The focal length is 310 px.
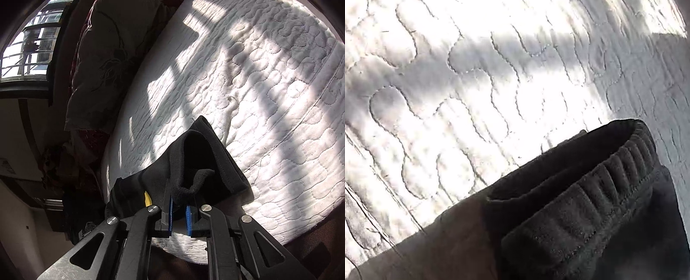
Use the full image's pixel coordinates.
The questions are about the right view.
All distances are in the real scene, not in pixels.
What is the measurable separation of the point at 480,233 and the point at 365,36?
107 millimetres

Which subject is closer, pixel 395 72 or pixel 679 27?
pixel 395 72

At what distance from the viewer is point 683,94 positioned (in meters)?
0.26

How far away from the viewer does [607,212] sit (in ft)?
0.38

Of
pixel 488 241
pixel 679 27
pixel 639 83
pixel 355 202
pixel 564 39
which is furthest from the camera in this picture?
pixel 679 27

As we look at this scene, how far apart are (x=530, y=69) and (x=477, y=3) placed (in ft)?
0.15

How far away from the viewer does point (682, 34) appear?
0.950ft

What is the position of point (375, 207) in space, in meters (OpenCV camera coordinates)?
(-0.062, 0.026, 0.124)

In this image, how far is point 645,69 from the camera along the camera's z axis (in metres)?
0.23

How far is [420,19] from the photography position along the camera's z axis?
135 mm

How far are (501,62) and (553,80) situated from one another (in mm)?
33

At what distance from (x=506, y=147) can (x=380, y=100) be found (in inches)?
2.52

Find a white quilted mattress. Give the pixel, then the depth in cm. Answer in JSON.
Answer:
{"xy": [389, 62], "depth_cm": 12.8}

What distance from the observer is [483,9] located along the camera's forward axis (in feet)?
0.50

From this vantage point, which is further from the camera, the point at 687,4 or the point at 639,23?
the point at 687,4

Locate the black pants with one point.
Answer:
[616, 239]

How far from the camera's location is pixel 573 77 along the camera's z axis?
0.18 metres

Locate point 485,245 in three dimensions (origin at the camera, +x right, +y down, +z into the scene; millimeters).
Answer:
(-16, 49, 142)

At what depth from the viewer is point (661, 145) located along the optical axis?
223 mm
